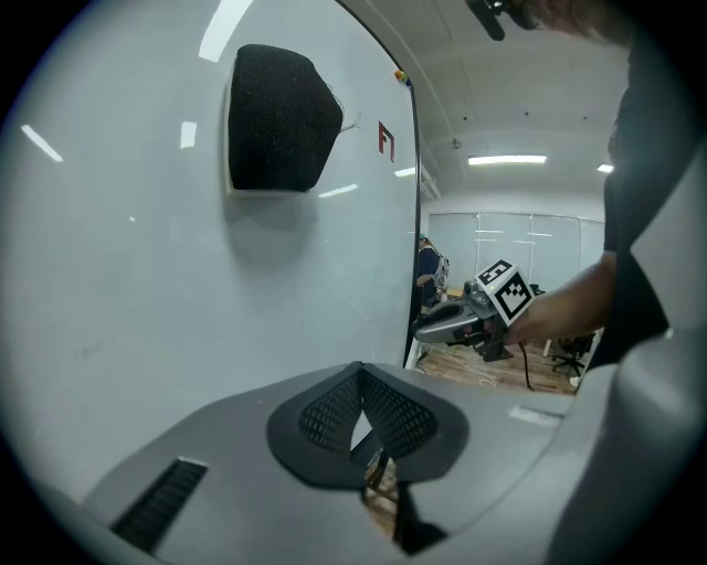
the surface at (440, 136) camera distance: 202 centimeters
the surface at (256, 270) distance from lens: 11 centimeters
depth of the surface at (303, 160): 9 centimeters
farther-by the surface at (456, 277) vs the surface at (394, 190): 294 centimeters
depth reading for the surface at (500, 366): 167 centimeters
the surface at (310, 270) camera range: 15 centimeters
